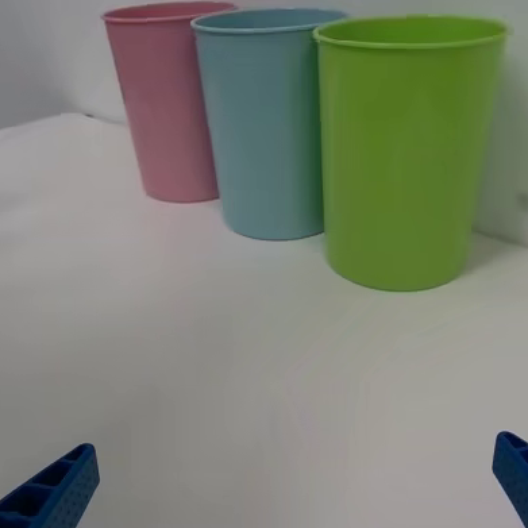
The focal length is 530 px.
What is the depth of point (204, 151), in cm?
66.8
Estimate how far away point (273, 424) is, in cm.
38.3
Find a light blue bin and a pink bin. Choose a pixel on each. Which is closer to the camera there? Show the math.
Light blue bin: at (261, 85), depth ≈ 50.7 cm
Pink bin: at (155, 58), depth ≈ 59.8 cm
Depths: 50.7 < 59.8
Answer: light blue bin
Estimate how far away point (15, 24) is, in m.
1.095
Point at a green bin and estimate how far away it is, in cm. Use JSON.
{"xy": [403, 127], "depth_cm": 42.4}
